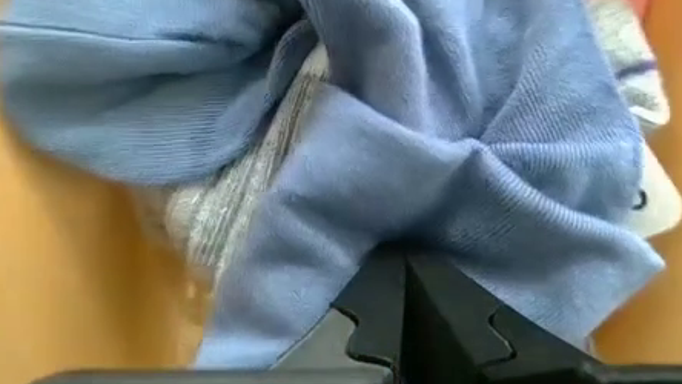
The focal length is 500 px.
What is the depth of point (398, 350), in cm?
6.2
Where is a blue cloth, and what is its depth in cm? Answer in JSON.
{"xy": [467, 149], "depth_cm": 9.5}
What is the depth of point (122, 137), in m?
0.115
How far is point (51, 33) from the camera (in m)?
0.106
